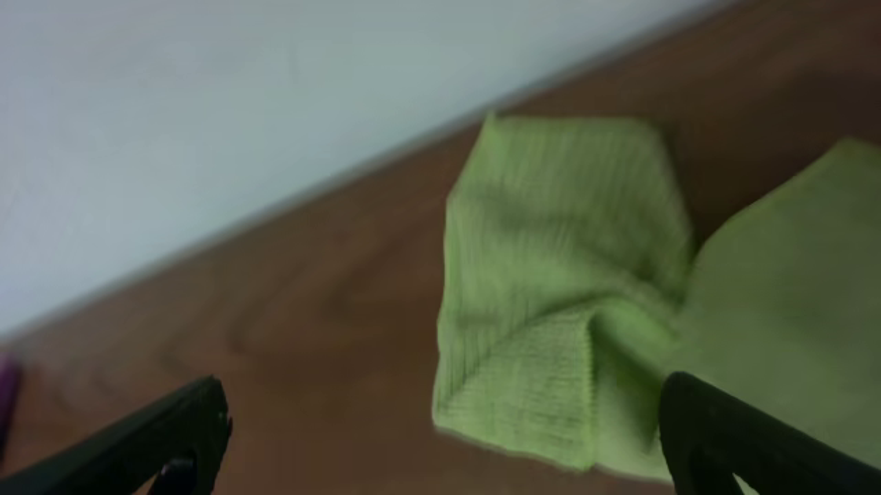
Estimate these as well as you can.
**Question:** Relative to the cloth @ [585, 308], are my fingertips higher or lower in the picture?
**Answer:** Lower

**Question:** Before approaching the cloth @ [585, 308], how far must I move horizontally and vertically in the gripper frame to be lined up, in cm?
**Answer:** 7.5 cm right, 5.2 cm down

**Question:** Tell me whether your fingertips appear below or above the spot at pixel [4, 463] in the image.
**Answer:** Above

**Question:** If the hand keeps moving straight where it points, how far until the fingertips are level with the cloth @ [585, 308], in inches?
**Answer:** About 4.8 in

